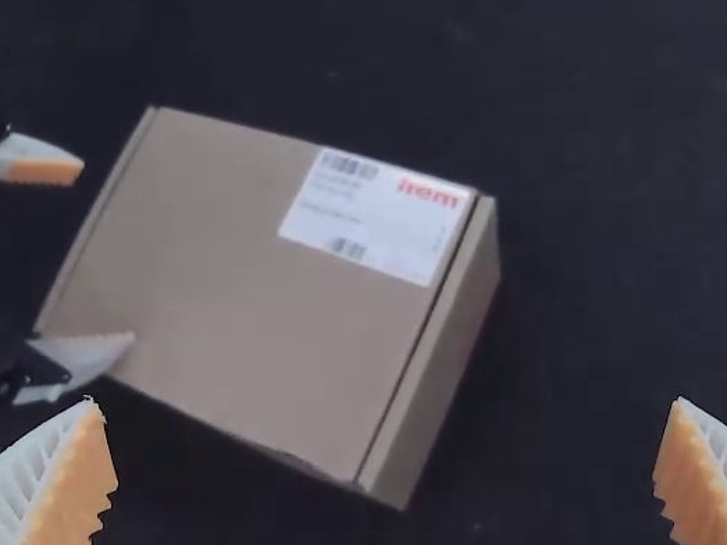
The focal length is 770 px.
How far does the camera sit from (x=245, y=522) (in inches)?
14.23

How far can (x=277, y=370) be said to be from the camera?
291 mm

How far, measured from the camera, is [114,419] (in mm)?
398

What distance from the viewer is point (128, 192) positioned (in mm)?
342

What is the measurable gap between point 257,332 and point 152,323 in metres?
0.049

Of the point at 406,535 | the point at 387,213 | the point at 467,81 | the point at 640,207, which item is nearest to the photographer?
the point at 387,213

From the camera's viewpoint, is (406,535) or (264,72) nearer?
(406,535)

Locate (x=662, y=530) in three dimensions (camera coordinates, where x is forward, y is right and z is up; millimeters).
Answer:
(319, 141, -121)

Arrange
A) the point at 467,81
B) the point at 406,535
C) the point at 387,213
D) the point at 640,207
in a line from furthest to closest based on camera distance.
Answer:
the point at 467,81 → the point at 640,207 → the point at 406,535 → the point at 387,213

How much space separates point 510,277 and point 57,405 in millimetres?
264

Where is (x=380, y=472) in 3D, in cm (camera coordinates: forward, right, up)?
(27.1, 0.6, -7.2)

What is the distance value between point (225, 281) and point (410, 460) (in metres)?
0.107

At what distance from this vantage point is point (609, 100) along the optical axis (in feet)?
1.370

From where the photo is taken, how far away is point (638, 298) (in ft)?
1.207

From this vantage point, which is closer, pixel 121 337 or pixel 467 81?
pixel 121 337

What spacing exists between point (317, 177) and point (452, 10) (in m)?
0.210

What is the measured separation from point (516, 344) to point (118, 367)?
7.48 inches

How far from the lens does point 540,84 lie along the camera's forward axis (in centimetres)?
43.1

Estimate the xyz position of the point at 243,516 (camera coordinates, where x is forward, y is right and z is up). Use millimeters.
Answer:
(363, -60, -121)

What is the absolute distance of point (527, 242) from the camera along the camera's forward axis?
0.392 m

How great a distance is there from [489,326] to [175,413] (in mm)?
170

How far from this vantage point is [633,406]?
0.347 meters

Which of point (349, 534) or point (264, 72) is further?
point (264, 72)
